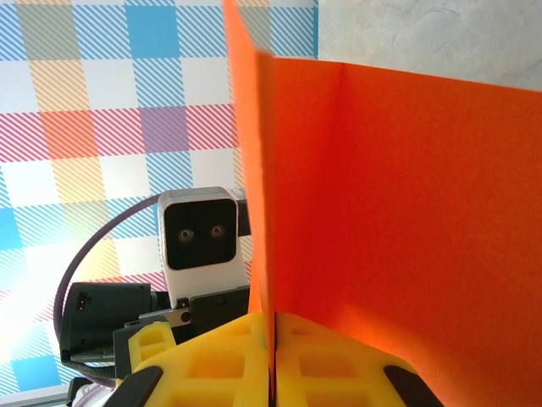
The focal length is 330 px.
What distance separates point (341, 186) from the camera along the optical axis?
0.160 metres

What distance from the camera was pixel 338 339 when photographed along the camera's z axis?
0.239 ft

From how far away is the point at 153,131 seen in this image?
25.07 inches

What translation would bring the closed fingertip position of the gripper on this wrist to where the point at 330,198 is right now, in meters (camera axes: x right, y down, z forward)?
(0.030, -0.038, 0.070)

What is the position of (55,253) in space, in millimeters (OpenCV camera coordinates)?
(-421, 98, 657)

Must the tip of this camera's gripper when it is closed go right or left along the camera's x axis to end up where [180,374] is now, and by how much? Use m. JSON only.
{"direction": "left", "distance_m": 0.017}

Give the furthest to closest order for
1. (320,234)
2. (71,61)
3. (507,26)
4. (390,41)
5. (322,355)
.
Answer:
(71,61), (390,41), (507,26), (320,234), (322,355)

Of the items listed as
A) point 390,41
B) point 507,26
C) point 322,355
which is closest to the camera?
point 322,355

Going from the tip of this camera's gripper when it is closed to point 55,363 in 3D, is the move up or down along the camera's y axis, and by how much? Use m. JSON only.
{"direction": "down", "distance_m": 0.310}

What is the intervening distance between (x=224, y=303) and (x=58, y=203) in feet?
1.905

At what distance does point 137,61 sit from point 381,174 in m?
0.587

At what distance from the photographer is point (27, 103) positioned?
581 millimetres

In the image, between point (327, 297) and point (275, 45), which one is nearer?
point (327, 297)

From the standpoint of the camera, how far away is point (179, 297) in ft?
0.645

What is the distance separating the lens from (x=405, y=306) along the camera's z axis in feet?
0.494

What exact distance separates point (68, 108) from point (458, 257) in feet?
2.179

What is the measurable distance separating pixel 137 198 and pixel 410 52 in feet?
1.760

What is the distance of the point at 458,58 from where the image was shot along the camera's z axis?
28.1cm

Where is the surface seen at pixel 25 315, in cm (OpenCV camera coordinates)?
(-49.3, 22.5, 67.4)

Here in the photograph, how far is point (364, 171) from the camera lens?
15.6 cm

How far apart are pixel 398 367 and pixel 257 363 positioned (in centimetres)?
2.7

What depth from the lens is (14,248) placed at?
0.638 m

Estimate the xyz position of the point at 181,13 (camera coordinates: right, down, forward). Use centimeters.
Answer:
(-15.4, -34.5, 59.5)

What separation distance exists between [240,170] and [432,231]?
56.4 centimetres

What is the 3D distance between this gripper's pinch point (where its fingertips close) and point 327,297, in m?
0.080

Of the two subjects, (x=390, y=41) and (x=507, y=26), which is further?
(x=390, y=41)

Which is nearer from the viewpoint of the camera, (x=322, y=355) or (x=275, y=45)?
(x=322, y=355)
